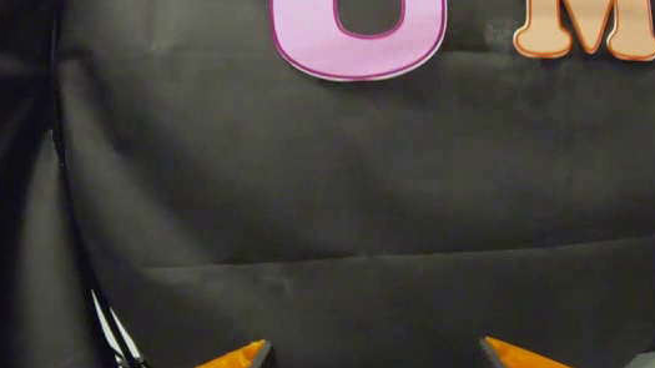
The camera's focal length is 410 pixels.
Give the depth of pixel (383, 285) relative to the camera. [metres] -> 0.582 metres
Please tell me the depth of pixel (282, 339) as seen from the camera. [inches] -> 23.0 inches
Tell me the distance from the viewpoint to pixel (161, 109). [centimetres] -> 51.1 centimetres
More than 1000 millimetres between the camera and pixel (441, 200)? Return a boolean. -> false
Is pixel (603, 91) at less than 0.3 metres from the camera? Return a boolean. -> false
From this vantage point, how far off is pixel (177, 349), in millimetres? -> 571 millimetres
